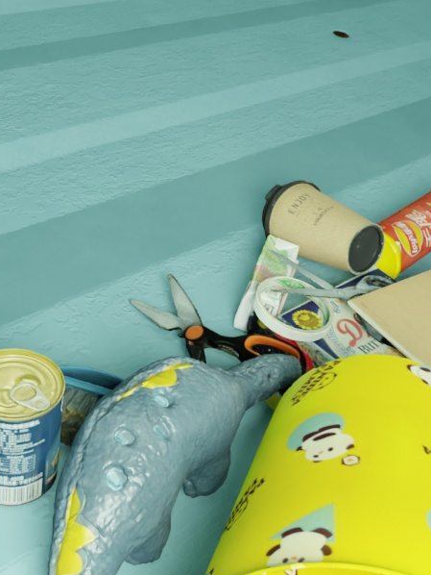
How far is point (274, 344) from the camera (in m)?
0.89
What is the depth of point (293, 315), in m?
0.90
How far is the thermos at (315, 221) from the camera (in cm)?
103.2
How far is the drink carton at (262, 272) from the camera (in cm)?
98.1
